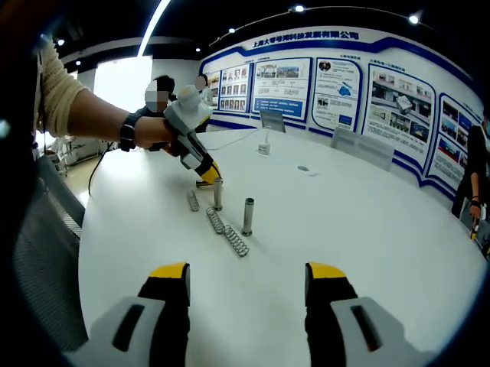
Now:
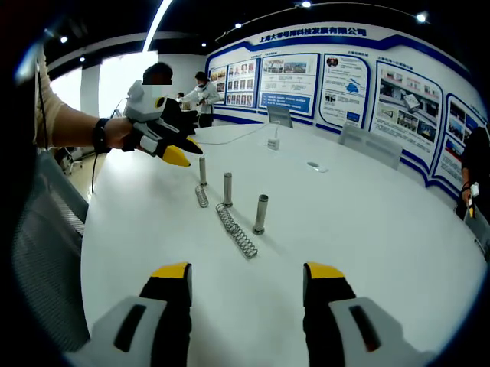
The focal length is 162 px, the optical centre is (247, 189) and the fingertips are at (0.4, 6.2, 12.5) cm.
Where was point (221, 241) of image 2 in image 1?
[212, 242]
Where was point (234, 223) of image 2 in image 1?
[224, 226]
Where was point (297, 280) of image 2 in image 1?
[294, 281]
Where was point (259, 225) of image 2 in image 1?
[247, 228]
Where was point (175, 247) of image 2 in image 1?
[169, 249]
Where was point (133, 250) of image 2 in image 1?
[129, 253]
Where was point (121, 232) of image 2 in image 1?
[117, 235]
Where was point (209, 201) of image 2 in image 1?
[199, 205]
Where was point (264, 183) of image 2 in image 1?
[255, 187]
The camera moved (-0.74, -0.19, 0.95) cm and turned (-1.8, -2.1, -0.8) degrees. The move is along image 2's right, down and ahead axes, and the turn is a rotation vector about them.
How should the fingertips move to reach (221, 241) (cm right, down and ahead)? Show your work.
In image 1: (212, 242)
Lens distortion: small
Without the rotation = (212, 242) rotated by (1.8, 2.1, 0.8) degrees = (218, 236)
Parallax in y = 236 - 241 = -5 px, too small to triangulate
Estimated depth ~ 19.9 cm
Right of the camera ~ -3.4 cm
Down from the camera ~ 6.7 cm
Offset = (right, down, depth) - fingertips = (-3.4, 6.7, 19.9) - (0.4, 6.2, 12.5) = (-3.8, 0.5, 7.4) cm
Between the fingers? no
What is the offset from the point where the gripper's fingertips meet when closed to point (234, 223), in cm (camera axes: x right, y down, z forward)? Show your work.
In image 1: (224, 226)
Lens distortion: small
Without the rotation = (224, 226) rotated by (1.8, 2.1, 0.8) degrees = (230, 220)
Parallax in x = 230 - 234 = -4 px, too small to triangulate
Estimated depth ~ 22.1 cm
Right of the camera ~ -1.8 cm
Down from the camera ~ 4.8 cm
Offset = (right, down, depth) - fingertips = (-1.8, 4.8, 22.1) - (0.4, 6.2, 12.5) = (-2.2, -1.4, 9.6) cm
Between the fingers? no
